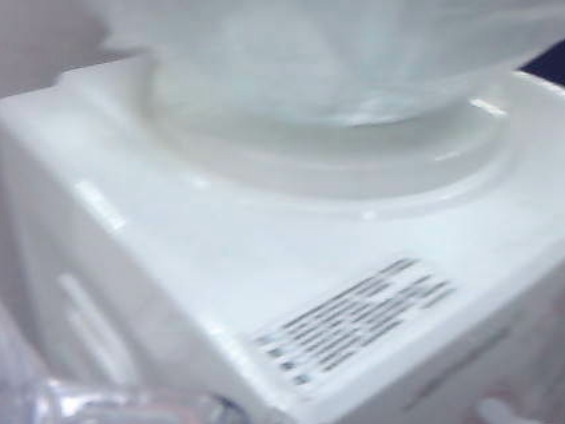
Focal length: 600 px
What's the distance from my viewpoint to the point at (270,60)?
0.208m.
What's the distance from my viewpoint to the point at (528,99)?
0.373m.
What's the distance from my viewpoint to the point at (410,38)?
0.196m.
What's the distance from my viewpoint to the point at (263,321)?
0.209m.
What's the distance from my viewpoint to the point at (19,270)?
0.449m.
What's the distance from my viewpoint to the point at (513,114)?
0.355m.
